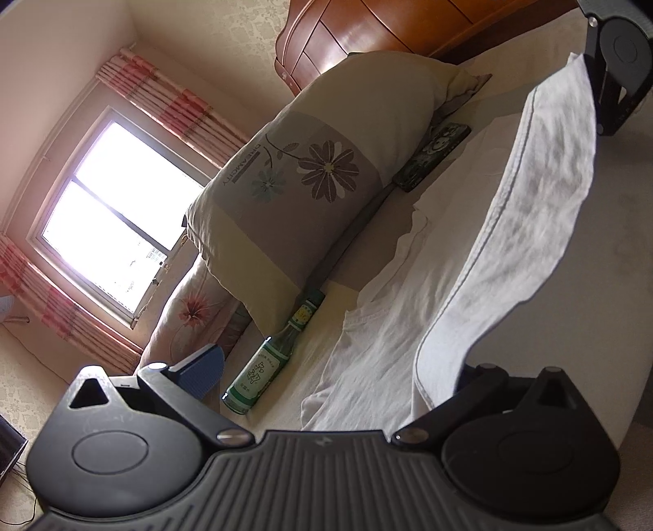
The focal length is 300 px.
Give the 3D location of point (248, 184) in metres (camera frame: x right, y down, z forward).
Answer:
(-0.135, -0.165, 0.523)

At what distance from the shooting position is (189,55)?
71.82 inches

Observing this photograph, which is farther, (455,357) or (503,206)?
(503,206)

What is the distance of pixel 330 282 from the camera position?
0.50 m

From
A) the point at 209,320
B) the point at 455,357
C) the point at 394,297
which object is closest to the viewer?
the point at 455,357

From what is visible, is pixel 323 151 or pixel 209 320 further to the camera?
pixel 209 320

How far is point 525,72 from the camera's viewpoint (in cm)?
33.8

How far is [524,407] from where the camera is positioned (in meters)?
0.06

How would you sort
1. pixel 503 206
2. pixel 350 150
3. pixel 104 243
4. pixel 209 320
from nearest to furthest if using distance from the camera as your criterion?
1. pixel 503 206
2. pixel 350 150
3. pixel 209 320
4. pixel 104 243

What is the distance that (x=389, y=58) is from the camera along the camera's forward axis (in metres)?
0.50

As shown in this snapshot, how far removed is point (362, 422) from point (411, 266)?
0.17 metres

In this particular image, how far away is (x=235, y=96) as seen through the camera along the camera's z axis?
7.042 ft

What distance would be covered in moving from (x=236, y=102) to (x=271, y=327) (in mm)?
2367

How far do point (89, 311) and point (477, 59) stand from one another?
288.1 centimetres

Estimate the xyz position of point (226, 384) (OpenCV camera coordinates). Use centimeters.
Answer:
(-21.8, 24.4, 63.0)

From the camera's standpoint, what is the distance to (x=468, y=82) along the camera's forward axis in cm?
46.6

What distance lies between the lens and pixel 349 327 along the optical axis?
366 mm

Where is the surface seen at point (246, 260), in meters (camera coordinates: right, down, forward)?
(-0.131, -0.026, 0.512)

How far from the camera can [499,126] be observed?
328 millimetres

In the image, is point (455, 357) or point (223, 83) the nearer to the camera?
point (455, 357)

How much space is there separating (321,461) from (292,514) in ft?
0.05

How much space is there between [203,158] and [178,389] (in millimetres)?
2541

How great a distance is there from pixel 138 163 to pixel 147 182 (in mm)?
197
